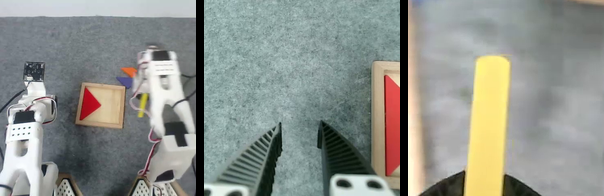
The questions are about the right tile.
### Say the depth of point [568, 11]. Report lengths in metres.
Approximately 0.153 metres.

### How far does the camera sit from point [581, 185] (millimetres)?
185 millimetres or so.

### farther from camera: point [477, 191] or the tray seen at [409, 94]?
That would be the tray seen at [409, 94].

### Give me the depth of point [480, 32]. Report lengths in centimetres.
The camera is 15.7 centimetres from point [480, 32].

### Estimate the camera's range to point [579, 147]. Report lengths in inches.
It's 7.0 inches away.

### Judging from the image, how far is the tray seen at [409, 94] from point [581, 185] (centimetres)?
approx 9.7 centimetres

